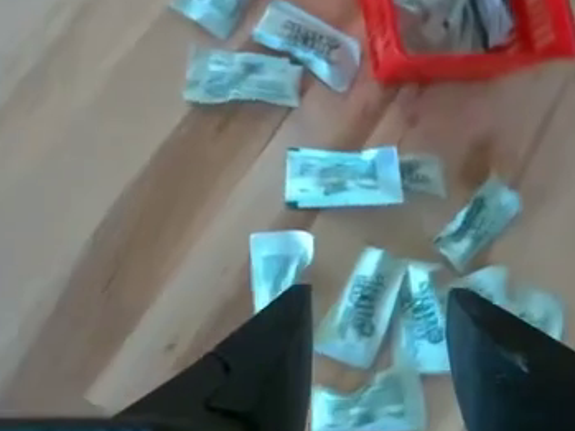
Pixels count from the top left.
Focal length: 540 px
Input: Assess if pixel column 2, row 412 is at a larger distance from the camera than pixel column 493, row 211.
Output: No
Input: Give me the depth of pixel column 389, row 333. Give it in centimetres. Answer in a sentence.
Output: The camera sees pixel column 389, row 333 at a depth of 28.5 centimetres.
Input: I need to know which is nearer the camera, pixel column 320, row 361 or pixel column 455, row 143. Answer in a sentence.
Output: Checking pixel column 320, row 361 against pixel column 455, row 143, the one with less depth is pixel column 320, row 361.
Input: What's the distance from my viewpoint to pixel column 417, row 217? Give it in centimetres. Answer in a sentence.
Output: Pixel column 417, row 217 lies at roughly 30.1 centimetres from the camera.
